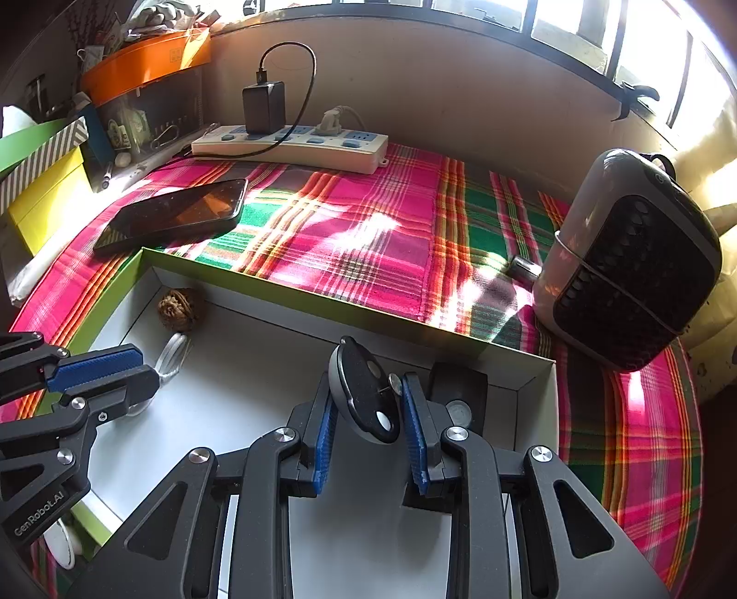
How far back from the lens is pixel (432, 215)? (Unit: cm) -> 23.9 centimeters.
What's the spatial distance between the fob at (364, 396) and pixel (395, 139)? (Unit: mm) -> 404 millimeters.
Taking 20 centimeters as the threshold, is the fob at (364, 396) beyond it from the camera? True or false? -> False.
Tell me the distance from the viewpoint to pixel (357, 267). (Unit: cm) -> 18.5 centimeters.
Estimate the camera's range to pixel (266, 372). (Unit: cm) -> 13.4 centimeters.
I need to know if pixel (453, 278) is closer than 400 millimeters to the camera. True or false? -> True.
